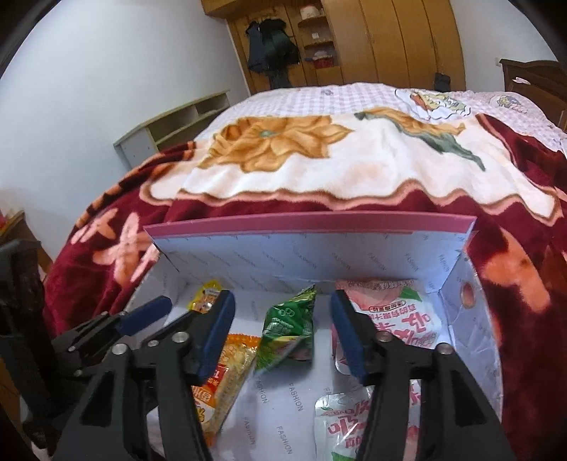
Q1. The point at column 301, row 183 closer than the point at column 198, row 228?
A1. No

Q2. Between the point at column 138, row 281 and the point at column 387, row 154, which is further from where the shot was taken?
A2. point at column 387, row 154

Q3. How far away from the viewer does the point at column 189, row 105 sit, in inches? Just the number.
A3. 51.6

Q4. depth of the point at column 221, row 97
Report lengths in inches. Just the number.
A4. 67.4

